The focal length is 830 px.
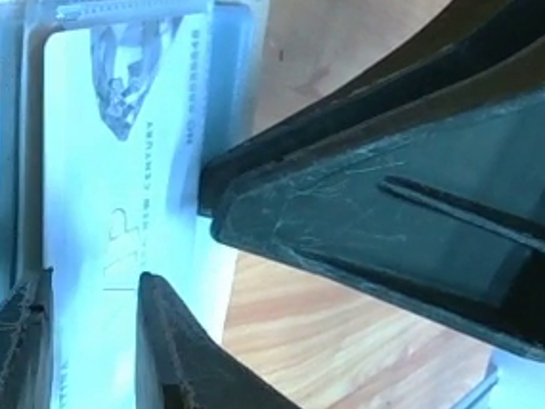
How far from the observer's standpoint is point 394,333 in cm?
44.5

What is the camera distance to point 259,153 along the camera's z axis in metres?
0.191

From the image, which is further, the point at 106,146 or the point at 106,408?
the point at 106,408

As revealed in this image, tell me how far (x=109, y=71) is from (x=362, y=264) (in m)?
0.075

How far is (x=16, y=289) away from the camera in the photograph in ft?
0.429

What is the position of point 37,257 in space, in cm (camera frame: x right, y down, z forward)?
(-4.1, 0.9, 14.1)

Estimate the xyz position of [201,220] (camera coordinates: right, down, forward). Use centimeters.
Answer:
(-1.7, 0.4, 19.3)

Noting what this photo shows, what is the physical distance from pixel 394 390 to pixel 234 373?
1.300 feet

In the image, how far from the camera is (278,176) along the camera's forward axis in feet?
0.576

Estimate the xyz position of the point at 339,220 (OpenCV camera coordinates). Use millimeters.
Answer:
(13, 3, 184)

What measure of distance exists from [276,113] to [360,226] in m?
0.073

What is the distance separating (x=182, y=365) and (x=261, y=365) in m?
0.199

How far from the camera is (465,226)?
0.637 ft

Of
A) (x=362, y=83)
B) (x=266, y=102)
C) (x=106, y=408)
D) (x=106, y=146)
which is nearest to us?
(x=106, y=146)

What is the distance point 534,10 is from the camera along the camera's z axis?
0.685 feet

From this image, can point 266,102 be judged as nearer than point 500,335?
No

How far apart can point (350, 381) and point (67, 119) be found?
28.5 centimetres

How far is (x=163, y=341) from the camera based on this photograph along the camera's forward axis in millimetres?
107

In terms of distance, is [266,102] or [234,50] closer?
[234,50]

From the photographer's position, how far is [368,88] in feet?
0.646

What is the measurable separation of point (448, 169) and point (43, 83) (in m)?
0.093

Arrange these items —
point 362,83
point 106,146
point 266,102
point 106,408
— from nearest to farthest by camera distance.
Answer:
point 106,146, point 106,408, point 362,83, point 266,102

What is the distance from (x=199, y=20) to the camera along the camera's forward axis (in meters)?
0.170
